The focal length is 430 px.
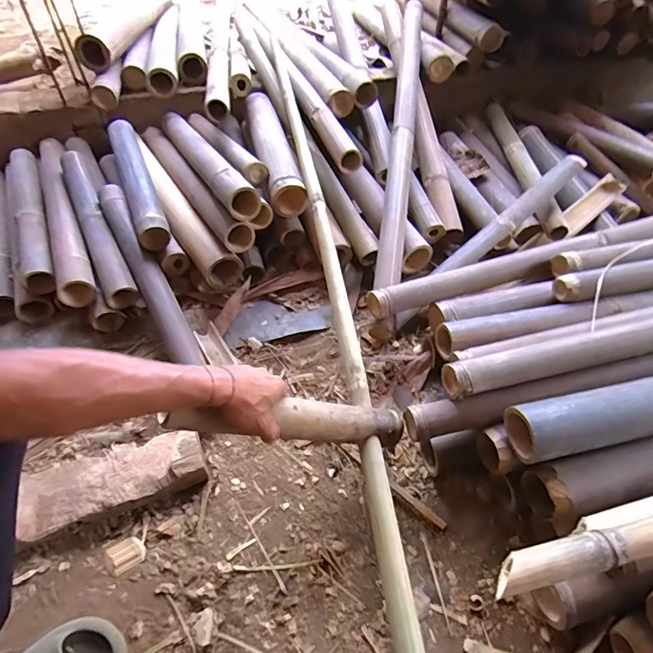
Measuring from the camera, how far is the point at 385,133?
1.120 m

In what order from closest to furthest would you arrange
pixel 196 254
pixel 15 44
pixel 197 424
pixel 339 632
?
pixel 197 424
pixel 339 632
pixel 196 254
pixel 15 44

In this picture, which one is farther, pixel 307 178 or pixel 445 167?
pixel 445 167

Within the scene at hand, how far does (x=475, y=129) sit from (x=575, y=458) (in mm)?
1131

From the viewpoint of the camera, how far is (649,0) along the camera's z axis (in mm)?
1169

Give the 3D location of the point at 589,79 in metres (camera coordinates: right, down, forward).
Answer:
(0.844, -0.790, 1.384)

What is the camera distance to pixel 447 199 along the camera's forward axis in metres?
1.044

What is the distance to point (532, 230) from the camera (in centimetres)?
100.5

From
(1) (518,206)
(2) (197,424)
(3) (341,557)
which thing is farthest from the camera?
(1) (518,206)

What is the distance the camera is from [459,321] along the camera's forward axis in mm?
739

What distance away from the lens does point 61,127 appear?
3.836 feet

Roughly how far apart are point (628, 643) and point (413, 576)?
25.3 centimetres

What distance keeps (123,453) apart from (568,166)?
1.080 meters

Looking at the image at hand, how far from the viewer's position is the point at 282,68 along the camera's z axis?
117.9 centimetres

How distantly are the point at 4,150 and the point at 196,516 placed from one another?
3.832 ft

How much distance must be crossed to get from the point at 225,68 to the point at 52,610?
4.163 feet

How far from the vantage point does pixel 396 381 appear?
81.5 centimetres

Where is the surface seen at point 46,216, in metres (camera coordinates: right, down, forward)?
(-0.616, -0.243, 0.951)

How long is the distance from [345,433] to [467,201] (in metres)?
0.719

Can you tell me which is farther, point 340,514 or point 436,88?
point 436,88

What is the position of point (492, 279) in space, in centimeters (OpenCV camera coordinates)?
(32.4, -9.2, 84.3)

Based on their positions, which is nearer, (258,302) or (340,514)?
(340,514)

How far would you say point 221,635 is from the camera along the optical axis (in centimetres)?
56.2
